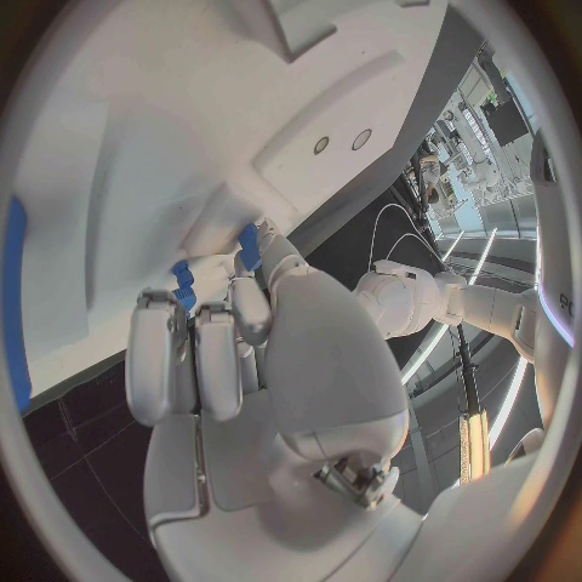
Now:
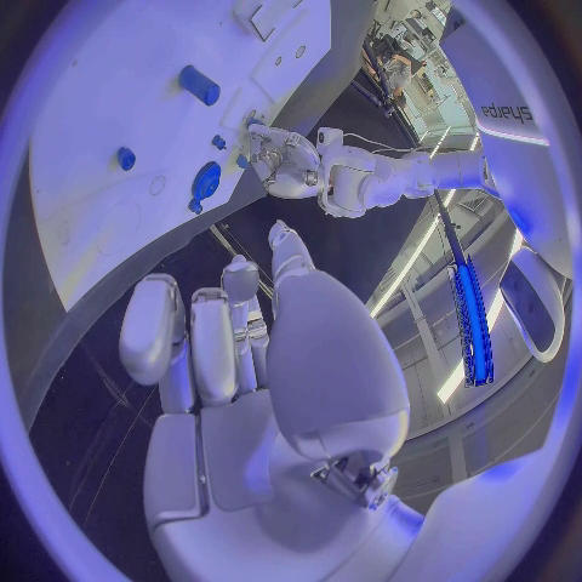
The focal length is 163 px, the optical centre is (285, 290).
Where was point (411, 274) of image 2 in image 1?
[411, 380]
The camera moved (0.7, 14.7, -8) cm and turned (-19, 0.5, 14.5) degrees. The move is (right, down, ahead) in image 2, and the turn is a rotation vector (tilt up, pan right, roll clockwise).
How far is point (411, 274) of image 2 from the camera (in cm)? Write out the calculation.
In image 1: (411, 380)
Lens distortion: too large to triangulate
Depth ~ 292.1 cm
